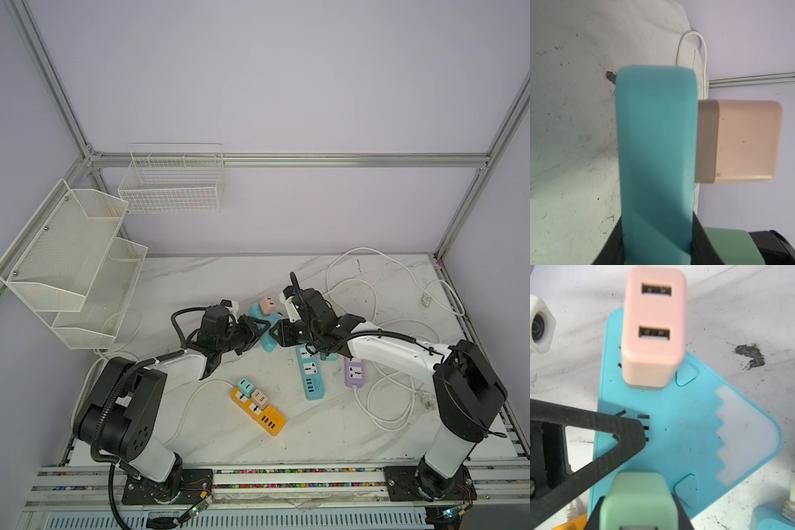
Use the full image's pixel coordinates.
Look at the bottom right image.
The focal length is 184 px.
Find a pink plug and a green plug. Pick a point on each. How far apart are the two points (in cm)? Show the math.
Pink plug: pixel (653, 326), depth ≈ 7.2 cm
Green plug: pixel (638, 524), depth ≈ 5.8 cm
Offset across the image ≈ 6.4 cm
Depth offset = 7.2 − 5.8 = 1.4 cm
Distance = √(offset across the image² + depth offset²) = √(6.4² + 1.4²) = 6.6 cm
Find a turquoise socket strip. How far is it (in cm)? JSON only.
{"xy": [678, 426], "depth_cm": 10.9}
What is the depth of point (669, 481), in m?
0.10
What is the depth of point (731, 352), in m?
0.20
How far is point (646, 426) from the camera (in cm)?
11.1
